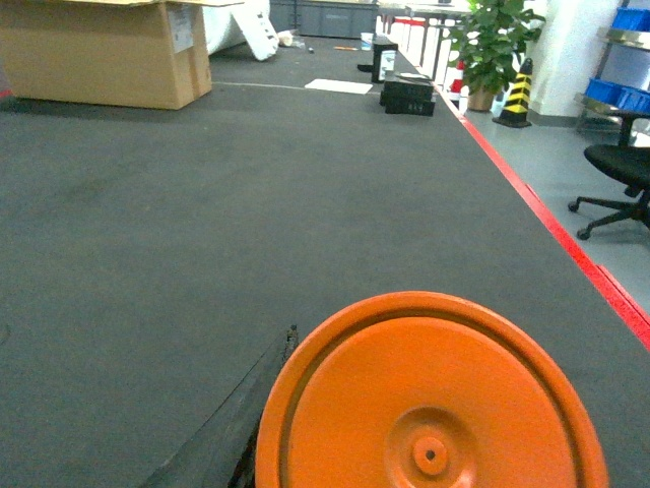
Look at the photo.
Tell me the distance from the viewpoint to the spot at (x=360, y=381). Give it in cm. Number only. 6.5
Going by depth from the camera, is the spot at (x=84, y=272) the nearer one relative to the spot at (x=387, y=379)? Return a boolean. False
Tell me which of the spot at (x=62, y=358) and the spot at (x=540, y=395) sits nearer to the lens. spot at (x=540, y=395)
How far from the camera would you say the spot at (x=284, y=37) is? Give it in cm. Number only. 218.1
So how far away from us is the spot at (x=360, y=333) in this picture? Give it in cm. Number only. 6.6
what's the real distance the spot at (x=360, y=333) to the spot at (x=360, y=381)
Give it in cm. Number only. 0.8
